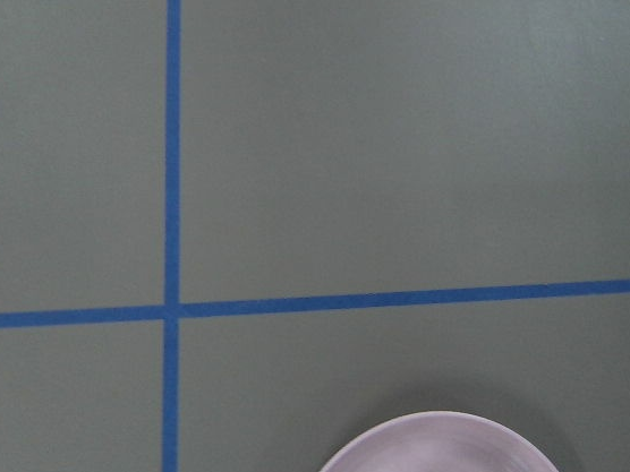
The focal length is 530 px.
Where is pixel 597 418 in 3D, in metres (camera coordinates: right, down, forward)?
(0.199, 0.129, 0.367)

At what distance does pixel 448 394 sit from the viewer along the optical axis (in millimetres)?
361

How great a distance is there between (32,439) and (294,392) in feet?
0.548

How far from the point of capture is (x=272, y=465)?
1.132 ft

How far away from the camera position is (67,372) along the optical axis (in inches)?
13.59

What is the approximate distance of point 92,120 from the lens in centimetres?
36.9

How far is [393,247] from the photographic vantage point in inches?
14.68

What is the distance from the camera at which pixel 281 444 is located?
34.7cm

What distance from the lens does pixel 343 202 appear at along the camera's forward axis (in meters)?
0.375

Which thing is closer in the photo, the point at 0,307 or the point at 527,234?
the point at 0,307

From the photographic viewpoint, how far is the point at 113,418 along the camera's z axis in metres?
0.343

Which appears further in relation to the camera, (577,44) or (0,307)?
(577,44)

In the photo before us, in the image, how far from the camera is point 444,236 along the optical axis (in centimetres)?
37.7

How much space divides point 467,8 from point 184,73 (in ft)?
0.728

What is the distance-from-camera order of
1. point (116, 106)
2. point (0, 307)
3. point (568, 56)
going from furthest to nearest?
point (568, 56), point (116, 106), point (0, 307)

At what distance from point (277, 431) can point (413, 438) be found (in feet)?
0.294

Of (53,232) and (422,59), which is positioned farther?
(422,59)

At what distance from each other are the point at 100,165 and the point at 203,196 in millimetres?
73

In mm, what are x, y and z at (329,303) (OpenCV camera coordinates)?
(10, 47, 364)

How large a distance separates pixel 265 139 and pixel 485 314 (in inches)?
7.87

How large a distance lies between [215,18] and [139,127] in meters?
0.098

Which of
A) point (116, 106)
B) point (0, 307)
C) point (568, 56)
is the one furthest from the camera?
point (568, 56)

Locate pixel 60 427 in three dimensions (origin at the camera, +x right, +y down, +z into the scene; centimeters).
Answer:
(-16.2, 12.2, 34.0)
